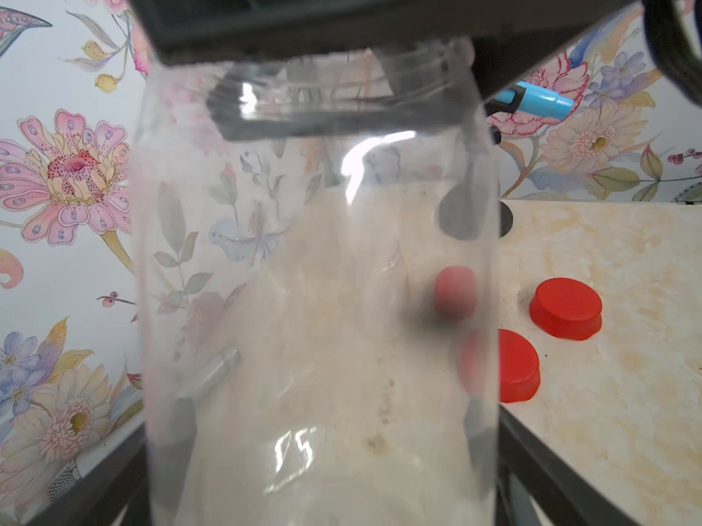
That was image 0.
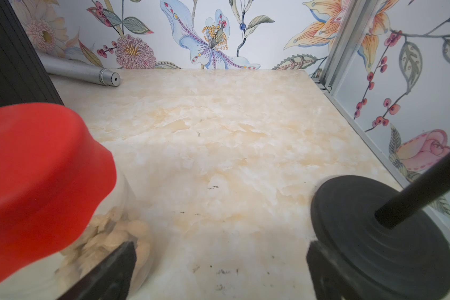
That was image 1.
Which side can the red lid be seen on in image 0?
right

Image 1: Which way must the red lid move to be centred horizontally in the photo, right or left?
right

